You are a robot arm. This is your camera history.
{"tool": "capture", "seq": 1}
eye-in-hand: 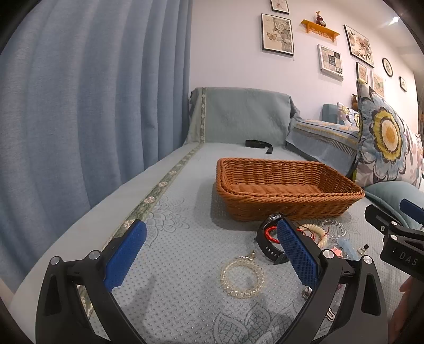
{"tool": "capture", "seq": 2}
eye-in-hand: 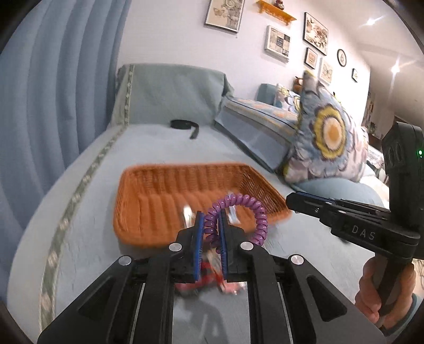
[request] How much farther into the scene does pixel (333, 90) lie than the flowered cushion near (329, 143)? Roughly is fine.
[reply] Pixel (333, 90) sits 1124 millimeters further back.
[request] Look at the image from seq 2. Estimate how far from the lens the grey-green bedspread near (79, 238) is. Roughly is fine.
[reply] That's 201 millimeters.
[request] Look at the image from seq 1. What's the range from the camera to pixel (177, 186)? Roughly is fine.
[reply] Somewhere near 393 millimeters.
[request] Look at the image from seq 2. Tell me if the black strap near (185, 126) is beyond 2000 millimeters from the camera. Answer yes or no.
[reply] No
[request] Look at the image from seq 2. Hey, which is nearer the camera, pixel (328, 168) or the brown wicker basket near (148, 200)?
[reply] That's the brown wicker basket near (148, 200).
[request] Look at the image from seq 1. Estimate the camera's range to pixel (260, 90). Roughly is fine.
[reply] The depth is 1123 millimeters.
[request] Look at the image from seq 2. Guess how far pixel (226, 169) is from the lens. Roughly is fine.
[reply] Its depth is about 388 millimeters.
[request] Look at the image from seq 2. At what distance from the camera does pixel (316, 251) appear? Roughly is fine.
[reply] I'd estimate 260 millimeters.
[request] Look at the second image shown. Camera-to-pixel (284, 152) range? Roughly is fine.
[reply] Pixel (284, 152) sits about 554 millimeters away.
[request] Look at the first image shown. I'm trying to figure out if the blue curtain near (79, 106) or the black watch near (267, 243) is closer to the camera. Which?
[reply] That's the black watch.
